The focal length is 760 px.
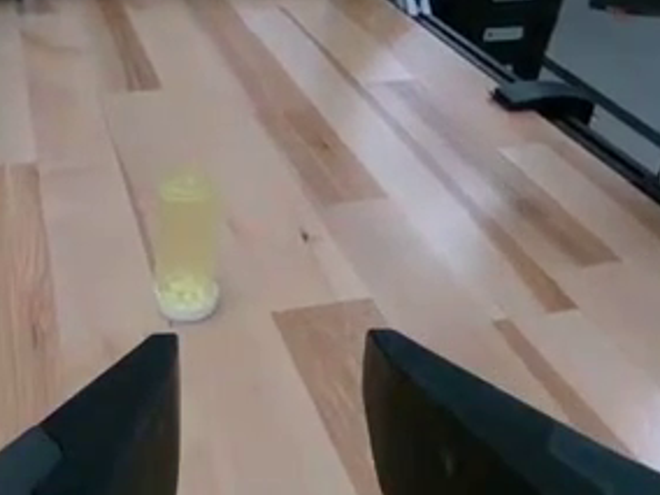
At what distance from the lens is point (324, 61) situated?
0.544 m

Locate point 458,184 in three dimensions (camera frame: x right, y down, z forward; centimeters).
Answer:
(6.8, -3.4, 42.5)

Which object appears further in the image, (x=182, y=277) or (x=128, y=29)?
(x=128, y=29)

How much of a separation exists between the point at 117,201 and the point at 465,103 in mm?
250

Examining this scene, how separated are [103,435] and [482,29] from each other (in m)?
0.789

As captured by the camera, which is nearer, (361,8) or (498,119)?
(498,119)

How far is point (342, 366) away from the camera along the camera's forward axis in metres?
0.300

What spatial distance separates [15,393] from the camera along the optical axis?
10.30 inches

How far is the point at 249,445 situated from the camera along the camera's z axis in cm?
26.1

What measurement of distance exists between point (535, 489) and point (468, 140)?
41.6 cm

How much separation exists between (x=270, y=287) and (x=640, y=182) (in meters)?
0.232

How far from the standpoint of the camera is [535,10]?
811 millimetres

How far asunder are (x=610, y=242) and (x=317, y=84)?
21.6 cm

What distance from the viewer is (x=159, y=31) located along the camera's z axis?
1.852 feet

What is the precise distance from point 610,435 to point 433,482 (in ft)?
0.749

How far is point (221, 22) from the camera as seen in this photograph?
59.1cm

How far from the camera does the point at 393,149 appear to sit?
45.0 cm

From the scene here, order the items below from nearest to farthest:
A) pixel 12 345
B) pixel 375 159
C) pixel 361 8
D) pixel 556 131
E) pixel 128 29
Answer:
pixel 12 345
pixel 375 159
pixel 556 131
pixel 128 29
pixel 361 8

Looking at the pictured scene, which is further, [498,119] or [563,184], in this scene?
[498,119]

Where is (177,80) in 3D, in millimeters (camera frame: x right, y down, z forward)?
(-103, -113, 498)

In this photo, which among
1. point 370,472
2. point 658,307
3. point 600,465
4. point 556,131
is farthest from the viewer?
point 556,131

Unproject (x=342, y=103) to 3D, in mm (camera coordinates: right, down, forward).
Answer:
(7, -93, 493)

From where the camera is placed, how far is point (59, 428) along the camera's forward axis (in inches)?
2.84
